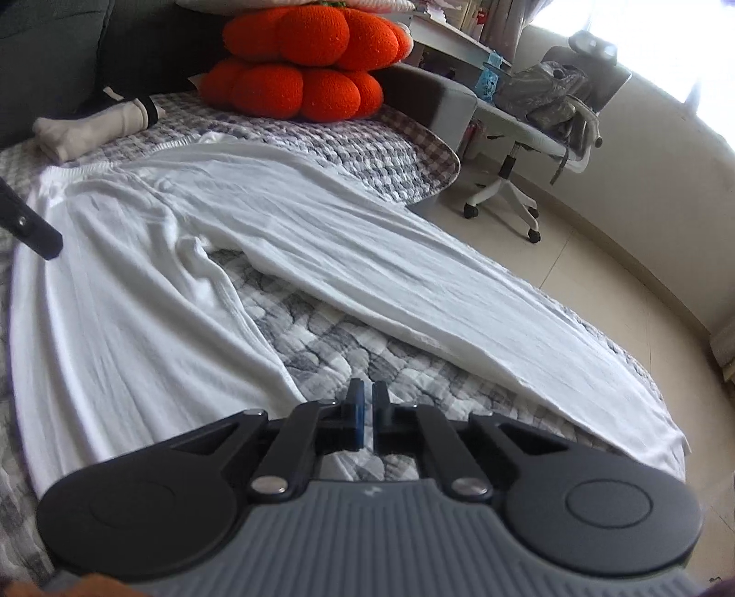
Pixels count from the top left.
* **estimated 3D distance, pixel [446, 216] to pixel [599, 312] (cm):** 75.4
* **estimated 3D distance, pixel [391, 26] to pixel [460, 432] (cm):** 71.8
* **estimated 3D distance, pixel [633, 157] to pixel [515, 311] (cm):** 195.6
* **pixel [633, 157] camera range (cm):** 136.4
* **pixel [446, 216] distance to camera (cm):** 130.8
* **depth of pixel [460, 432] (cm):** 8.5
